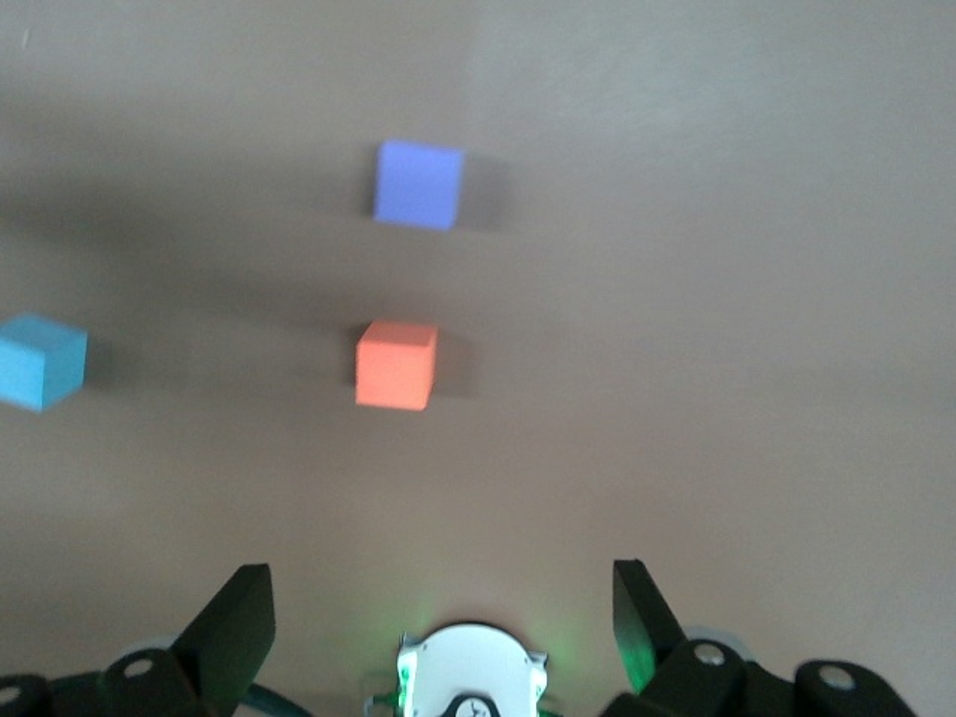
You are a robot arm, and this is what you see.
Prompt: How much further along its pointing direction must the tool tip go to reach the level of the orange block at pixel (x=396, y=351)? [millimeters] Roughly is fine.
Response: ~352 mm

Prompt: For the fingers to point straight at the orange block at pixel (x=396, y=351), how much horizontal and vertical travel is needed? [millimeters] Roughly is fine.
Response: Left 61 mm and up 27 mm

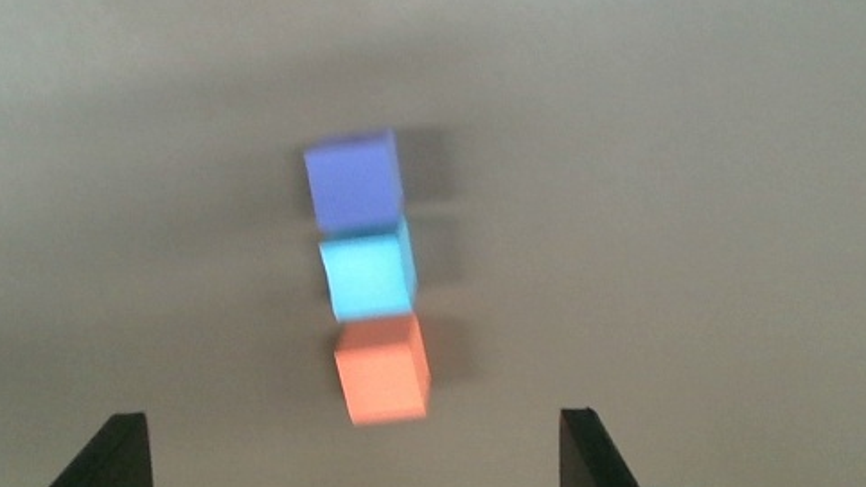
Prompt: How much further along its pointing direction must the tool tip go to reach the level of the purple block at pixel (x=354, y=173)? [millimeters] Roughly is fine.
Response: ~355 mm

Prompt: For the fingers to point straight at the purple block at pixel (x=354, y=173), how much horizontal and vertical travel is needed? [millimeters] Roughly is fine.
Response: Left 20 mm and up 15 mm

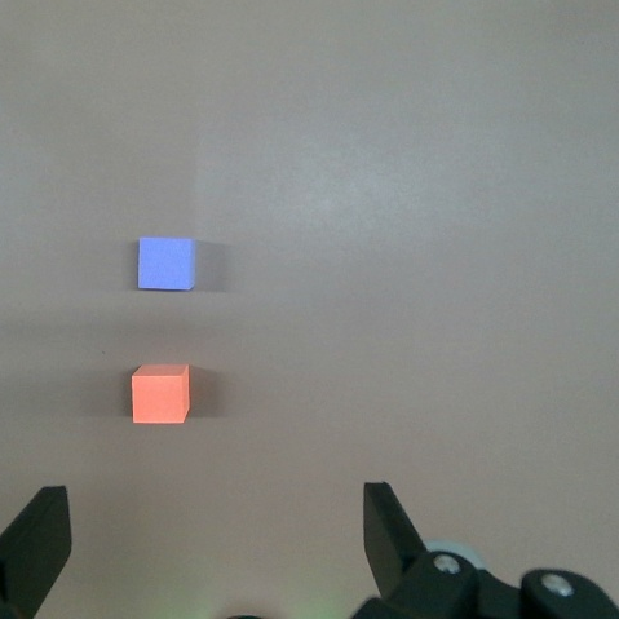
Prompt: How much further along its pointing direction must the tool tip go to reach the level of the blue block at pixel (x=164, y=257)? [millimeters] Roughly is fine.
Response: ~435 mm

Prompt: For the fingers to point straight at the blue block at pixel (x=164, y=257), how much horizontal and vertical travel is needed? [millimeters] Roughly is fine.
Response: Left 85 mm and up 72 mm

